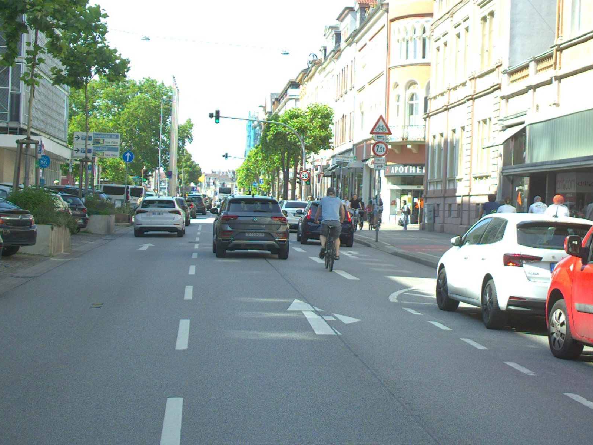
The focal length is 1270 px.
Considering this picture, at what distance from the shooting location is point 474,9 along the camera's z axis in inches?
2222

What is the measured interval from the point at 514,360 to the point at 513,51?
37.2 m

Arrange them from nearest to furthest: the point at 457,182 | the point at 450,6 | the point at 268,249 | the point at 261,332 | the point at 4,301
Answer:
the point at 261,332, the point at 4,301, the point at 268,249, the point at 457,182, the point at 450,6

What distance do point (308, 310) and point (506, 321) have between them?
2.74 metres

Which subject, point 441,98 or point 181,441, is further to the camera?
point 441,98

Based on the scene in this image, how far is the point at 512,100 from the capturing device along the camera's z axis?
48.0 meters

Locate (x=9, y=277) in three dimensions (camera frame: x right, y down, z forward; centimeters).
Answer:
(-514, 97, 2276)

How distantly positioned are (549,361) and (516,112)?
3544 cm

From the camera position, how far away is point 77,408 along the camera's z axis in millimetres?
9211

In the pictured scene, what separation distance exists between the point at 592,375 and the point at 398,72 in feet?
226

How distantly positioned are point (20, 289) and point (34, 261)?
7.06m

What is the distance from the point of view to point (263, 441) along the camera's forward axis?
7.91 metres

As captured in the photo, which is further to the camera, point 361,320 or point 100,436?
point 361,320

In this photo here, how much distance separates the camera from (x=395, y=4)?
79.3 m

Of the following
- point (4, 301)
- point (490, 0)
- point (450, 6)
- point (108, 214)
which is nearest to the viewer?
point (4, 301)

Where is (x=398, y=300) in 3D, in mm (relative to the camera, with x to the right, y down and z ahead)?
(1584, 1196, 19631)

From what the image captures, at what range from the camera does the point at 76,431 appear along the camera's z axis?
8.24m

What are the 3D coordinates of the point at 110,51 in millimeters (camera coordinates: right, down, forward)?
(-6929, -6321, 47309)

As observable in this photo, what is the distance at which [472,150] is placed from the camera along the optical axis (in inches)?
2208

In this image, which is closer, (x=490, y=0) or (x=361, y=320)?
(x=361, y=320)

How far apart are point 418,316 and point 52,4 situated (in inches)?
685

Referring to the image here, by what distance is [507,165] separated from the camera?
4857 centimetres

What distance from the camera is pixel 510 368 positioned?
11.9 metres
